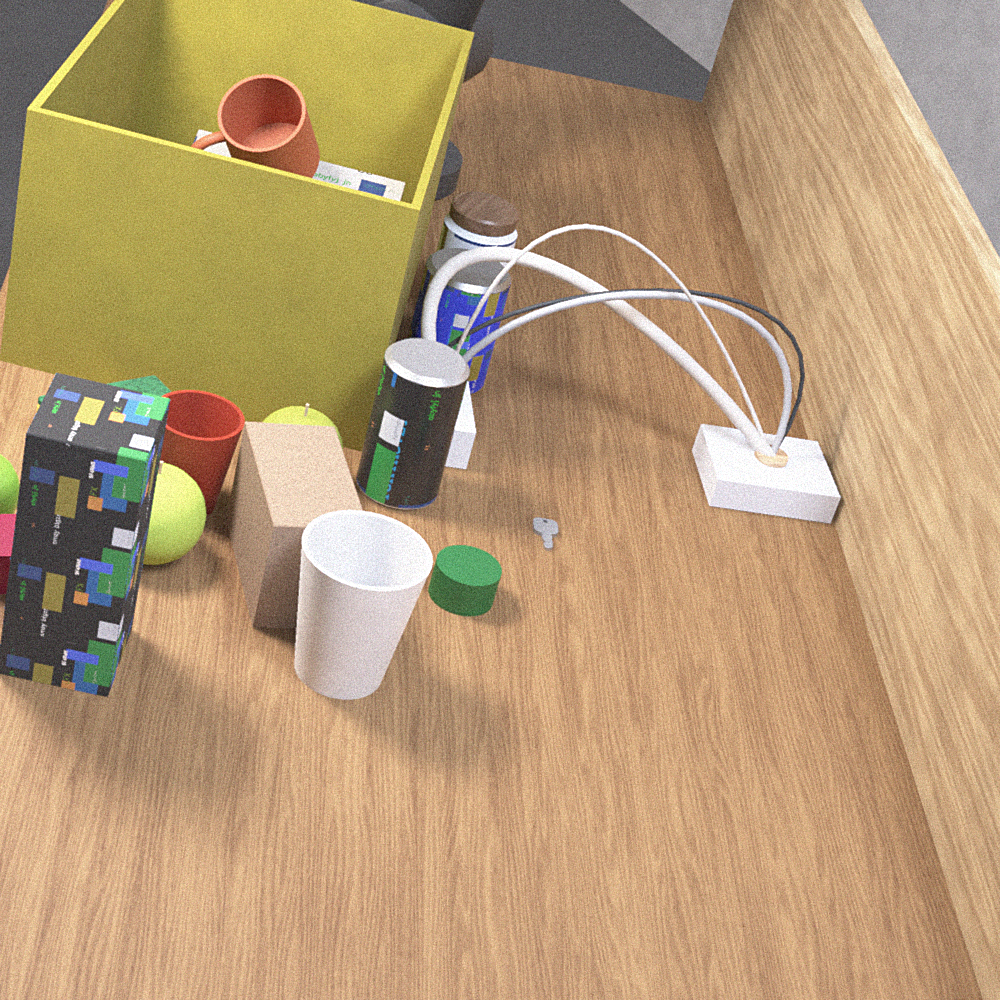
Would the cup at <349, 614> be farther from the viewpoint than the mug at <266, 125>? Yes or no?
no
Less than 2 ft between the lens and the can at <412, 424>? Yes or no?
no
need distance the cup at <349, 614> to the can at <412, 424>
Measure in feet.
0.8 ft
Report the point-to-point distance between the box at <281, 510> and the mug at <266, 125>. Measure in feet.
1.9 ft
Tell me the distance between the point at <317, 583> and the point at <803, 649>. Measure in feet.
1.4 ft
In the actual world, the point at <459, 356> is how far from the point at <59, 369>, in feet?
1.1 ft
